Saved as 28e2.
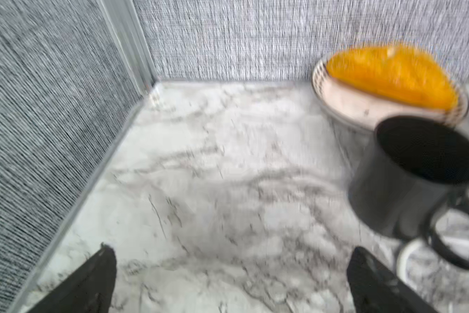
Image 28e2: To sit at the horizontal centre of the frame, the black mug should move left.
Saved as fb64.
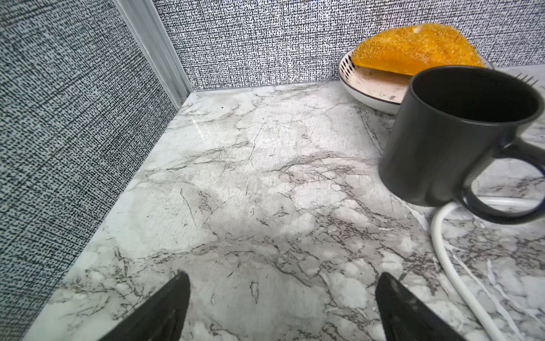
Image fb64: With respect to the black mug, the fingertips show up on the left side of the frame.
